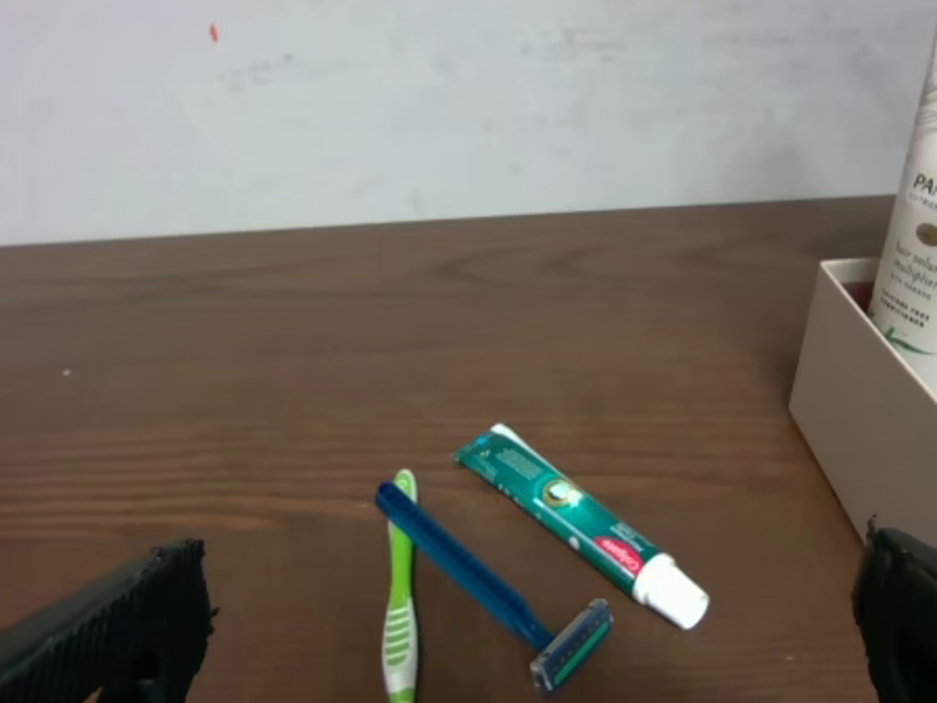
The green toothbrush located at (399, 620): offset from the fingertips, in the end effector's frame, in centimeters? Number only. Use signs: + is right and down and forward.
(-4.4, 13.8, 10.9)
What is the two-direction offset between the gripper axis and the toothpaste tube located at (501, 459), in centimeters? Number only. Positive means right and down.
(-0.8, 13.0)
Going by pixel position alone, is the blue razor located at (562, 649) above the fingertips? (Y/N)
N.
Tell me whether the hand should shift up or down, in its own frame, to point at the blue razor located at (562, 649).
down
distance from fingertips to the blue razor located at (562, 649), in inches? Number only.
6.8
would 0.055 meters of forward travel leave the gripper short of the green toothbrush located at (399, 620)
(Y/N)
Y.
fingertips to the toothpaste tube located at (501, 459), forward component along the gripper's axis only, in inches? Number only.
7.8
